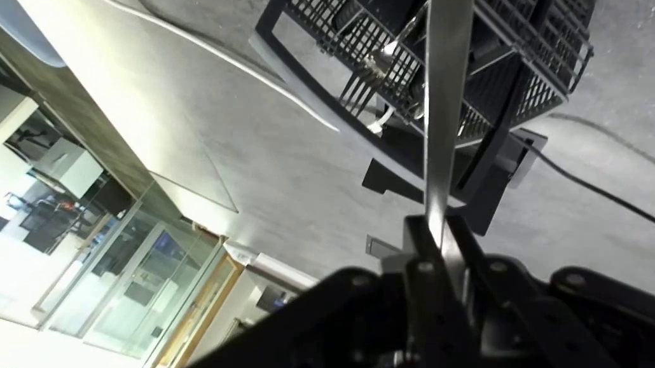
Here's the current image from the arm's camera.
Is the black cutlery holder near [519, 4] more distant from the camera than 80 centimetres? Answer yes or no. no
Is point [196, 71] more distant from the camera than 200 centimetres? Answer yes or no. no
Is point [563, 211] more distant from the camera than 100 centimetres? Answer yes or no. no
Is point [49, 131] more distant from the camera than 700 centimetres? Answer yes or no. no
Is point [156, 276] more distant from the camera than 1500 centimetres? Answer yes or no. no
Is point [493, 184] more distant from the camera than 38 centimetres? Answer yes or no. yes
